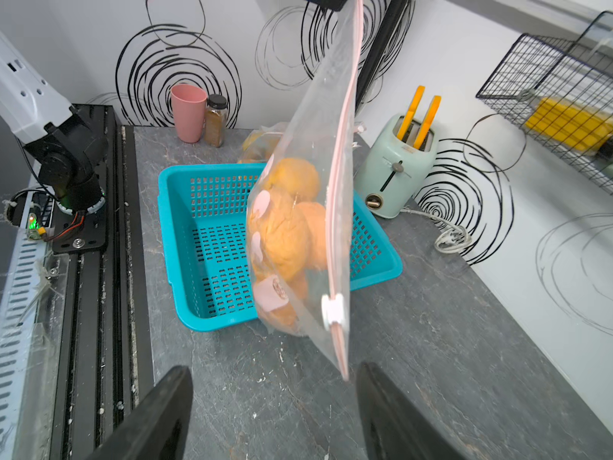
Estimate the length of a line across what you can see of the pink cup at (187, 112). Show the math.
Real span ≈ 7.0 cm
Opposite edges: (172, 111), (204, 115)
Apparent span = √((204 - 172)² + (115 - 111)²) = 32 px
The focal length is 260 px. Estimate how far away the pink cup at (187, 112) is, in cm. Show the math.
Depth = focal length × real span / apparent span = 260 × 7.0 / 32 = 56.9 cm
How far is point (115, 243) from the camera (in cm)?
44.0
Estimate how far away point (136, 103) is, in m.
0.662
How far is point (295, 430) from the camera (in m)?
0.336
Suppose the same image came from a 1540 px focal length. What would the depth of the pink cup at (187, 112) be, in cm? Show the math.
Depth = focal length × real span / apparent span = 1540 × 7.0 / 32 = 336.9 cm
